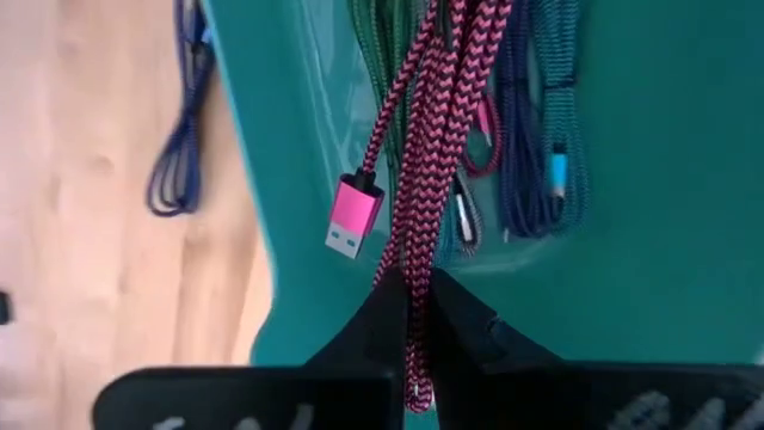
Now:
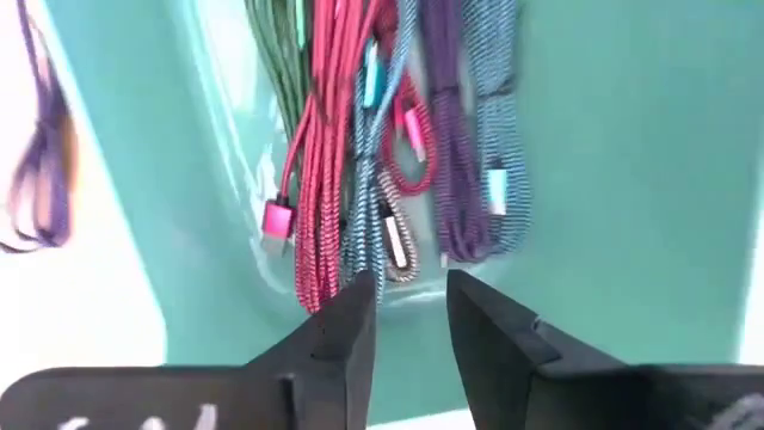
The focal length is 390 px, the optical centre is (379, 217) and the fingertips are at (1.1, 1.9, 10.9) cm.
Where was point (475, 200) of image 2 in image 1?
[538, 183]
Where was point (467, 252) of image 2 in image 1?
[528, 229]
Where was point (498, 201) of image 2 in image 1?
[558, 183]
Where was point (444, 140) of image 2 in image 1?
[510, 127]
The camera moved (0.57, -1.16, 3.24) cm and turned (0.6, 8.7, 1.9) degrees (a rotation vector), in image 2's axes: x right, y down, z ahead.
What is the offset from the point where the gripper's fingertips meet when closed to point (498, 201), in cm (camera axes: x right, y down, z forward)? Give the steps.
Match in image 1: (558, 183)
Lens distortion: small
Without the rotation = (558, 183) rotated by (-0.6, -8.7, -1.9) degrees = (489, 184)
Shift in y = 184 − 201 = -17 px
Pixels from centre = 184 − 217 = -33 px
Depth = (focal length × move down − pixels from centre × move ahead) / shift = (390 × (-1.16) − (-33) × 3.24) / (-17) = (-452.4 − (-106.92)) / (-17) = -345.48 / (-17) = 20.3 cm
Right of the camera = (x − centre x) × depth / focal length = (498 − 379) × 20.3 / 390 = 6.2 cm
Down from the camera = (y − centre y) × depth / focal length = (201 − 217) × 20.3 / 390 = -0.8 cm
From the fingertips = (right, down, depth) − fingertips = (6.2, -0.8, 20.3) − (1.1, 1.9, 10.9) = (5.1, -2.7, 9.4) cm
Between the fingers? no
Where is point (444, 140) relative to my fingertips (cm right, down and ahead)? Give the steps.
Match in image 1: (510, 127)
Lens distortion: small
Without the rotation = (510, 127) rotated by (-0.6, -8.7, -1.9) degrees = (444, 131)
Shift in y = 131 − 140 = -9 px, too small to triangulate
Estimated depth ≈ 18.8 cm
Right of the camera = (x − centre x) × depth / focal length = (444 − 379) × 18.8 / 390 = 3.1 cm
Down from the camera = (y − centre y) × depth / focal length = (140 − 217) × 18.8 / 390 = -3.7 cm
From the fingertips = (right, down, depth) − fingertips = (3.1, -3.7, 18.8) − (1.1, 1.9, 10.9) = (2.0, -5.6, 7.9) cm
Between the fingers? no
